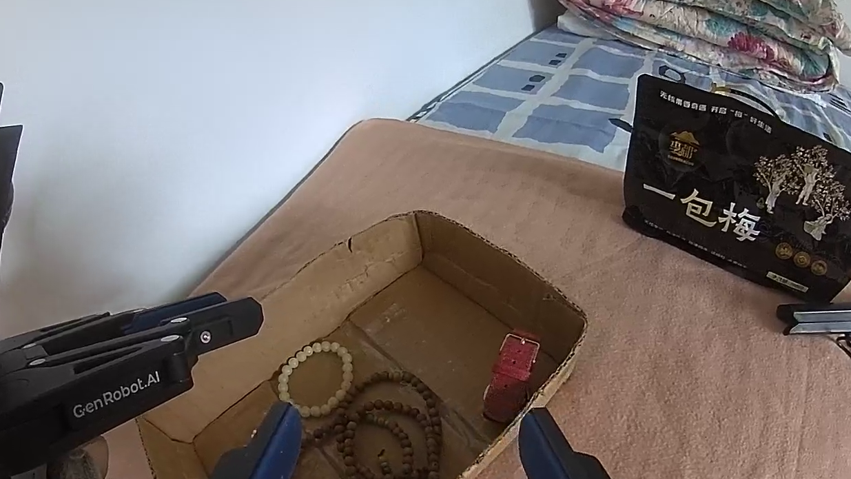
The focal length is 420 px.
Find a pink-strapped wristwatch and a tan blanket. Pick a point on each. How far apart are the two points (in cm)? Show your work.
Pink-strapped wristwatch: at (510, 376), depth ≈ 22.3 cm
Tan blanket: at (712, 440), depth ≈ 22.1 cm
Difference across the image ≈ 16.2 cm
Depth difference = 22.3 - 22.1 = 0.2 cm
Total distance = √(difference across the image² + depth difference²) = √(16.2² + 0.2²) = 16.2 cm
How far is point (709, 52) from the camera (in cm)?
63.7
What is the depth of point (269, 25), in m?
0.366
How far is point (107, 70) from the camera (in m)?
0.254
